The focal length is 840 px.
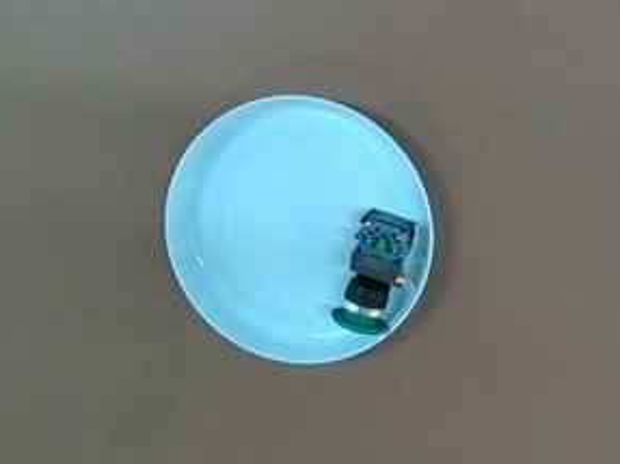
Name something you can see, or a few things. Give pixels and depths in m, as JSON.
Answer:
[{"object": "light blue plate", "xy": [273, 195], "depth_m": 0.592}]

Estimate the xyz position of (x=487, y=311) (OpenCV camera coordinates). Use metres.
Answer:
(0.121, 0.055, 0.568)

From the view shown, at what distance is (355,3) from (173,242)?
0.21m

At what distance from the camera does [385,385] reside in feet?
1.97

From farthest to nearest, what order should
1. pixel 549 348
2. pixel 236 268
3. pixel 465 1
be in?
pixel 236 268 > pixel 549 348 > pixel 465 1

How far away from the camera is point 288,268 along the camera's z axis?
23.66 inches

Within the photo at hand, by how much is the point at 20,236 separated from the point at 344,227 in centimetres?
24.1

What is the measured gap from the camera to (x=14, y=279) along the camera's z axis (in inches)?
26.18

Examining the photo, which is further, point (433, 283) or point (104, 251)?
point (104, 251)

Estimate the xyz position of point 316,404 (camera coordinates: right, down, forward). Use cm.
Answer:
(0.7, 12.4, 62.0)

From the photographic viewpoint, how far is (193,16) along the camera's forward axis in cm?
57.9

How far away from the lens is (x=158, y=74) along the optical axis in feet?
1.96

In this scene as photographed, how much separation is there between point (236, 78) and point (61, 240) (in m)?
0.18

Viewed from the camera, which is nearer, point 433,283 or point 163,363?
point 433,283

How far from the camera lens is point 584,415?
56.5 cm

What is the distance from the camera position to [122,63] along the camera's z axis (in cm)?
60.2

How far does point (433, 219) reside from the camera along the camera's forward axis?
1.843 feet
